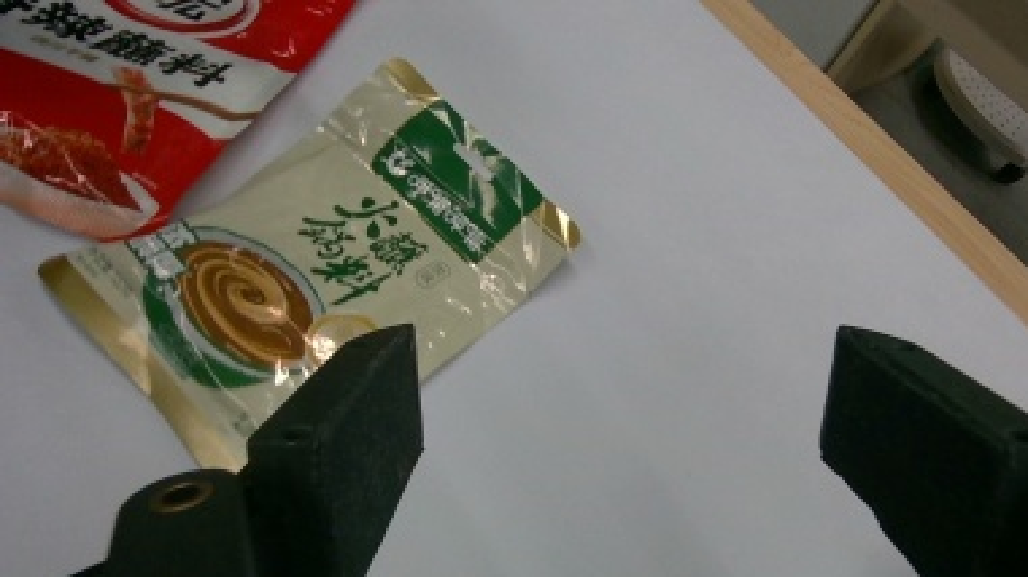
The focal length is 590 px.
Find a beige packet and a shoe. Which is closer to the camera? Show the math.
Beige packet: pixel (308, 270), depth ≈ 23.4 cm
Shoe: pixel (986, 114), depth ≈ 153.6 cm
Depths: 23.4 < 153.6
Answer: beige packet
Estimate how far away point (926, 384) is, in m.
0.077
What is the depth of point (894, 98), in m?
1.644
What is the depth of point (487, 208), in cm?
27.3
